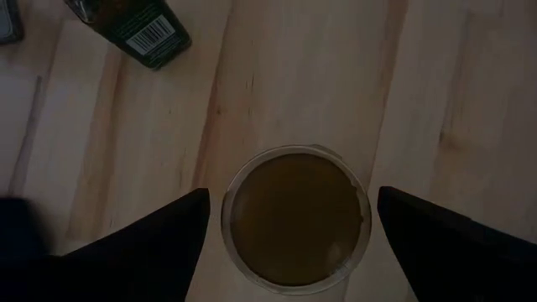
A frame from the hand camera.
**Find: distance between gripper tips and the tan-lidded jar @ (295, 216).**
approx 0.012 m

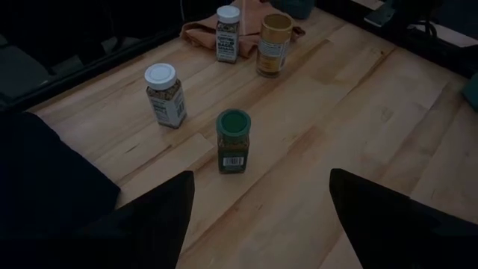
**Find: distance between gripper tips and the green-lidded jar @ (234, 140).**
approx 0.198 m

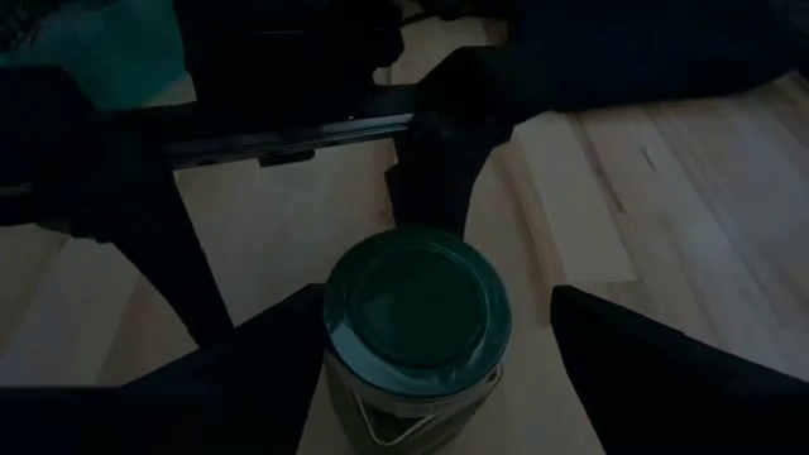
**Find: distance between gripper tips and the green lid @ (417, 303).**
approx 0.014 m

